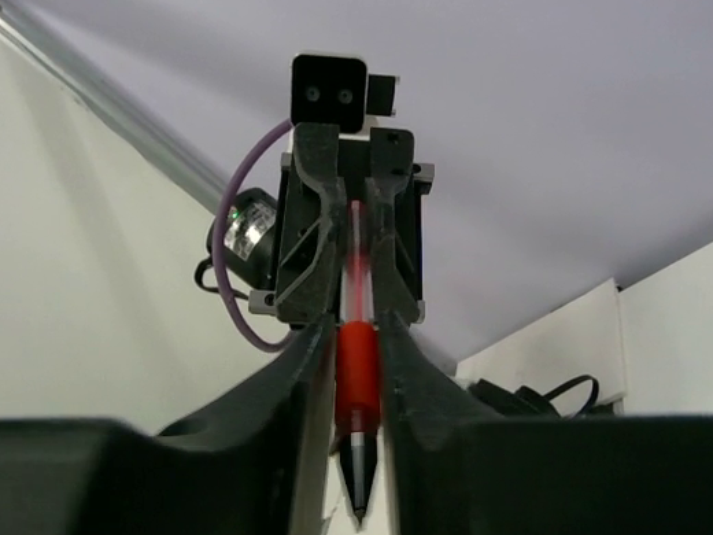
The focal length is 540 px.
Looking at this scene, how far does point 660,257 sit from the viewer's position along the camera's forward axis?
0.614 m

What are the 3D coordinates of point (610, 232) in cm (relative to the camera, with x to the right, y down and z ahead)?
(29.5, -4.0, 61.5)

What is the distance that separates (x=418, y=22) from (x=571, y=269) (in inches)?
13.61

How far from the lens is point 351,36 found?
0.566 m

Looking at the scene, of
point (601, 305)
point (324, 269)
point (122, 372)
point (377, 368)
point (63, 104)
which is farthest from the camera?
point (122, 372)

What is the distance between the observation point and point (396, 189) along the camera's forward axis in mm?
225

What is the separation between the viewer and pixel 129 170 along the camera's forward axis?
0.716 meters

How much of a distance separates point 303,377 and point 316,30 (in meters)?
0.549

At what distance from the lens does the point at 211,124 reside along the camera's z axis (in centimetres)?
69.1

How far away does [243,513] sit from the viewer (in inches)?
2.16

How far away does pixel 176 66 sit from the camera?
65.2 cm

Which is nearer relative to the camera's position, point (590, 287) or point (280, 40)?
point (280, 40)

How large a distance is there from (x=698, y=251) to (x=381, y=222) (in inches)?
20.80

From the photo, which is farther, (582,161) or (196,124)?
(196,124)

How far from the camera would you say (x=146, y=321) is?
0.856 meters

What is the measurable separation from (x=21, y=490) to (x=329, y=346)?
9.2cm

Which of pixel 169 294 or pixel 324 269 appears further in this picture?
pixel 169 294

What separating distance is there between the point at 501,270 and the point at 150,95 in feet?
1.652

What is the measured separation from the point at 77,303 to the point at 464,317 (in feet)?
1.950

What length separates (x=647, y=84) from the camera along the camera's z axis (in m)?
0.508

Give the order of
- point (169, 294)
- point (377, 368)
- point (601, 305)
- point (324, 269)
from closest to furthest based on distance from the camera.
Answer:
point (377, 368) → point (324, 269) → point (601, 305) → point (169, 294)

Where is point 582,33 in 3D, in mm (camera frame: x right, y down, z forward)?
(215, -223, 500)

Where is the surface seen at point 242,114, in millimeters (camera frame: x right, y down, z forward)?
(-141, -189, 668)
